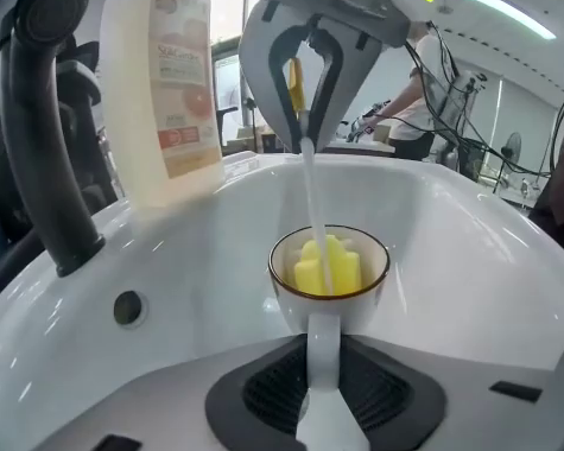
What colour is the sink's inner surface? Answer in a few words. White.
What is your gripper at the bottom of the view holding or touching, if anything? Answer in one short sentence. It is holding a cup by its white handle.
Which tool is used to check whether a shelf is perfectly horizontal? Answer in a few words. A spirit level.
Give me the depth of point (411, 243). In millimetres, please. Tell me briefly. Point (411, 243) lies at roughly 185 millimeters from the camera.
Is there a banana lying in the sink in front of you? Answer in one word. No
